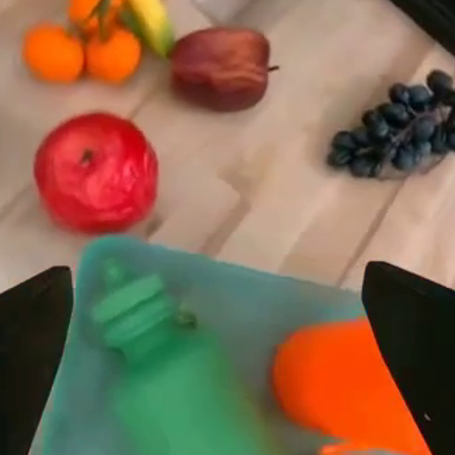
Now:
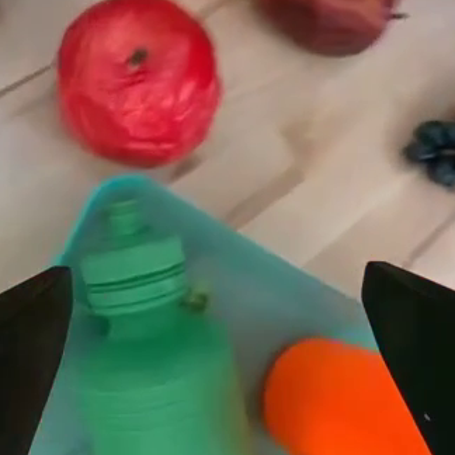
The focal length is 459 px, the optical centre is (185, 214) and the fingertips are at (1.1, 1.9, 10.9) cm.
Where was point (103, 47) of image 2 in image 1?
[62, 157]
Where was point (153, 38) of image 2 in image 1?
[94, 140]
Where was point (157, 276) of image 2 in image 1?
[146, 304]
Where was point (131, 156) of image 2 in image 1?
[104, 225]
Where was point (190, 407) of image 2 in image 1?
[201, 397]
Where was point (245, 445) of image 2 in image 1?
[259, 426]
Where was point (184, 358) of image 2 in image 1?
[187, 363]
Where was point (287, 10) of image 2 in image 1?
[192, 90]
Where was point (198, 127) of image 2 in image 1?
[146, 190]
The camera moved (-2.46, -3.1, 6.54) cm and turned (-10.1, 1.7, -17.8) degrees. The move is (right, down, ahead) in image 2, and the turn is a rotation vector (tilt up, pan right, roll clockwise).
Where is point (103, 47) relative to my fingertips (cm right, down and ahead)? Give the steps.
In image 1: (62, 157)
Lens distortion: small
With the camera's turn undone = (62, 157) rotated by (10.1, -1.7, 17.8) degrees = (79, 33)
Parallax in x = 79 - 103 = -24 px
Pixels from centre = 79 - 185 = -106 px
Depth = (focal length * move right - pixels from centre * move ahead) / parallax = (459 * (-2.46) - (-106) * 6.54) / (-24) = (-1129.14 - (-693.24)) / (-24) = -435.9 / (-24) = 18.2 cm
Right of the camera = (x - centre x) * depth / focal length = (103 - 185) * 18.2 / 459 = -3.3 cm
Down from the camera = (y - centre y) * depth / focal length = (47 - 214) * 18.2 / 459 = -6.6 cm
Offset = (right, down, depth) - fingertips = (-3.3, -6.6, 18.2) - (1.1, 1.9, 10.9) = (-4.4, -8.5, 7.3) cm
If I closed now, would that point be between the fingertips? no
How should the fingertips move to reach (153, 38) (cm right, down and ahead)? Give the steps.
In image 1: (94, 140)
Lens distortion: small
With the camera's turn undone = (94, 140) rotated by (10.1, -1.7, 17.8) degrees = (116, 26)
Parallax in x = 116 - 153 = -37 px
Pixels from centre = 116 - 185 = -69 px
Depth = (focal length * move right - pixels from centre * move ahead) / parallax = (459 * (-2.46) - (-69) * 6.54) / (-37) = (-1129.14 - (-451.26)) / (-37) = -677.88 / (-37) = 18.3 cm
Right of the camera = (x - centre x) * depth / focal length = (153 - 185) * 18.3 / 459 = -1.3 cm
Down from the camera = (y - centre y) * depth / focal length = (38 - 214) * 18.3 / 459 = -7.0 cm
Offset = (right, down, depth) - fingertips = (-1.3, -7.0, 18.3) - (1.1, 1.9, 10.9) = (-2.4, -8.9, 7.4) cm
If I closed now, would that point be between the fingertips? no
